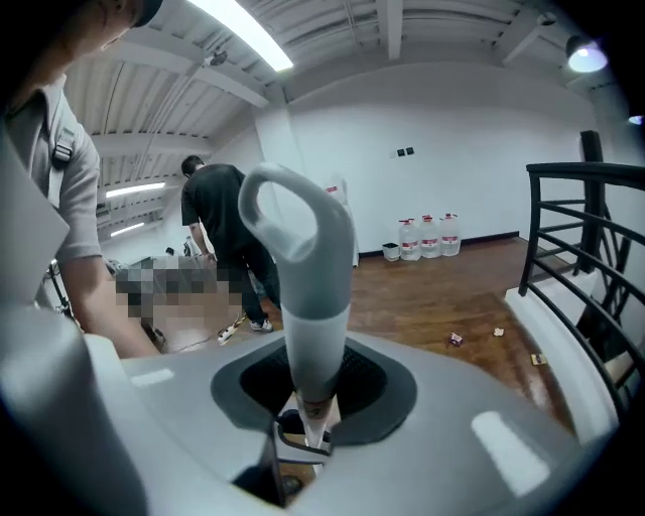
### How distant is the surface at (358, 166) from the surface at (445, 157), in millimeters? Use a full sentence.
The direct distance between the surface at (445, 157) and the surface at (358, 166) works out to 1208 millimeters.

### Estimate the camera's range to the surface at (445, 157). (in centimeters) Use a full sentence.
Seen from the camera, the surface at (445, 157) lies at a depth of 143.0 centimeters.

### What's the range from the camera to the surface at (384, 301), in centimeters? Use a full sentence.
The z-distance from the camera to the surface at (384, 301) is 129.7 centimeters.

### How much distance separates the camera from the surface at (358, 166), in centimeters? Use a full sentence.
The camera sees the surface at (358, 166) at a depth of 188.2 centimeters.

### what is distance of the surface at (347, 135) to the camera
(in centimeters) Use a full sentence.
The estimated depth of the surface at (347, 135) from the camera is 176.1 centimeters.

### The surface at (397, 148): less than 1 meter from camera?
no

